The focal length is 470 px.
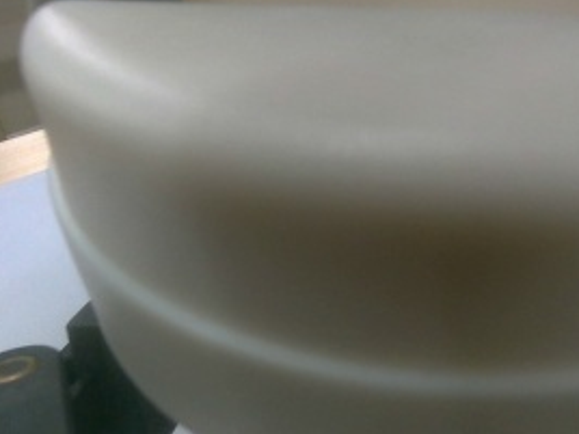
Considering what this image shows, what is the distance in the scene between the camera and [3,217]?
0.740 feet

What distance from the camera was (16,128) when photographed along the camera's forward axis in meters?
1.283

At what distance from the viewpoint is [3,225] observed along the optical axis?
0.723ft

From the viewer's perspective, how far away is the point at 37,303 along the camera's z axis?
0.590 ft

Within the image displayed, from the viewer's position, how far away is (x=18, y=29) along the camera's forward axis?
46.98 inches

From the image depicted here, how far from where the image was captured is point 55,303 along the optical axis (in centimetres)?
17.9

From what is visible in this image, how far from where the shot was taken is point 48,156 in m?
0.317
